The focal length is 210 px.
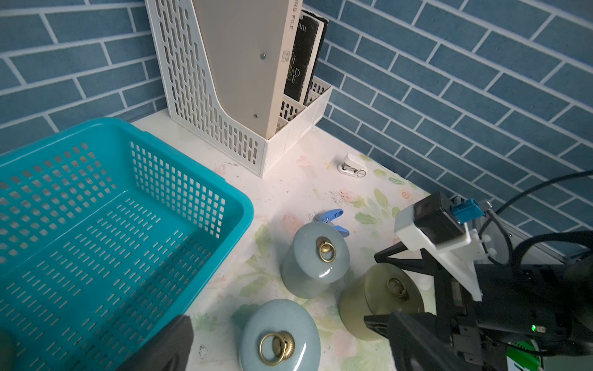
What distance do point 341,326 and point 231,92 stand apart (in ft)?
1.294

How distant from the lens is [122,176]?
1.106 ft

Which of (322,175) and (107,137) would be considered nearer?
(107,137)

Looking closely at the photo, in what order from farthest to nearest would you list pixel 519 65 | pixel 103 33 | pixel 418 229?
pixel 519 65
pixel 103 33
pixel 418 229

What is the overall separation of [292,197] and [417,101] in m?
0.374

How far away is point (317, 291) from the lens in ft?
0.934

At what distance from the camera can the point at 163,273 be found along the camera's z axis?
298 mm

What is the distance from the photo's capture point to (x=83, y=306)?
257 millimetres

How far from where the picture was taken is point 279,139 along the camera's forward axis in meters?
0.412

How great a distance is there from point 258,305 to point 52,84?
0.466m

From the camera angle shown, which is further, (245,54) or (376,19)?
(376,19)

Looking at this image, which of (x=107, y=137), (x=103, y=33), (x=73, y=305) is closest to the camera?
(x=73, y=305)

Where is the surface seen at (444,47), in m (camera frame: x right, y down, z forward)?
(0.313, -0.285, 0.421)

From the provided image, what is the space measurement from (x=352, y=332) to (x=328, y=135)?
457 mm

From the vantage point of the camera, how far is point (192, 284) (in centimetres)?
20.2

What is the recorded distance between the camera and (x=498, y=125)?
0.448m

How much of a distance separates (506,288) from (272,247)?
286 mm

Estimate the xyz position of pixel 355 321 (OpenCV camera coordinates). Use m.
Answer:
(0.090, 0.161, 0.288)

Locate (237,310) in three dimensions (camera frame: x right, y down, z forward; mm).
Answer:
(-73, 148, 292)

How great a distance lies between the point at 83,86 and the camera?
369mm

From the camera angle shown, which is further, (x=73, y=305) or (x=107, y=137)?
(x=107, y=137)

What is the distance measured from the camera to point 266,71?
30.5 cm

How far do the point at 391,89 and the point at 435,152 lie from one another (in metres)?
0.192
